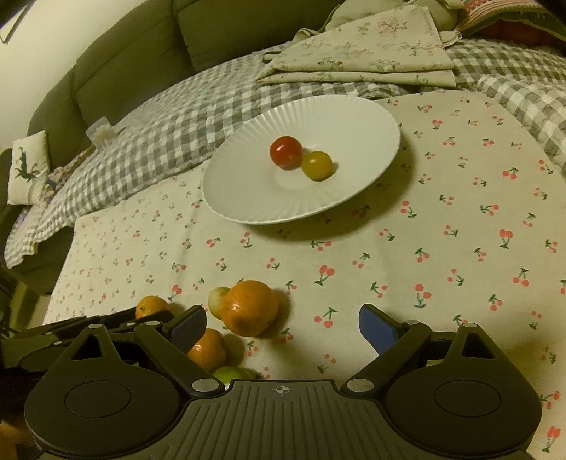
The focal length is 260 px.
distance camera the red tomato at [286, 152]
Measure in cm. 27.0 centimetres
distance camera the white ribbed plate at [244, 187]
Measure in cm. 27.5 centimetres
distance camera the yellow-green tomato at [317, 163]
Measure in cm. 24.6 centimetres
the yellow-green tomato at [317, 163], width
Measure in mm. 31 millimetres
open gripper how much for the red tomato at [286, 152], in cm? 3.5 centimetres
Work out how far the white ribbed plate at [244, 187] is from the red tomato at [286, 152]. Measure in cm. 5.8 centimetres
